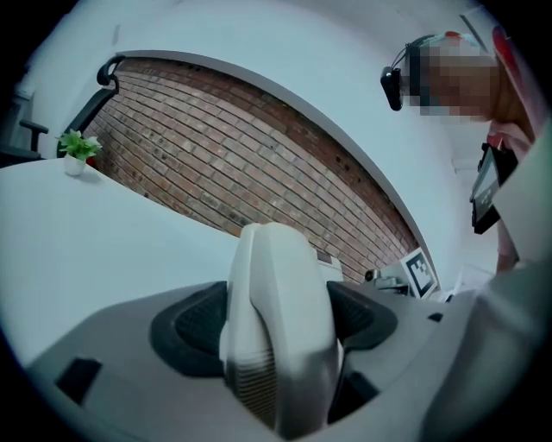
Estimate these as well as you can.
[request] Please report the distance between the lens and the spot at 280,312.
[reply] roughly 2.2 inches
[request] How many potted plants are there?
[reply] There is one potted plant.
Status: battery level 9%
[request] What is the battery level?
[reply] The battery level is 9%.
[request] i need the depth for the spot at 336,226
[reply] roughly 28.2 inches
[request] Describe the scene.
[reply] A gripper with black fingers holds a pale, smooth object with a ridged section, above a white table. Behind it are a brick wall section, a small green plant in a white pot and a black chair. A person wearing a head-mounted device is at the right, near a black-and-white square marker.
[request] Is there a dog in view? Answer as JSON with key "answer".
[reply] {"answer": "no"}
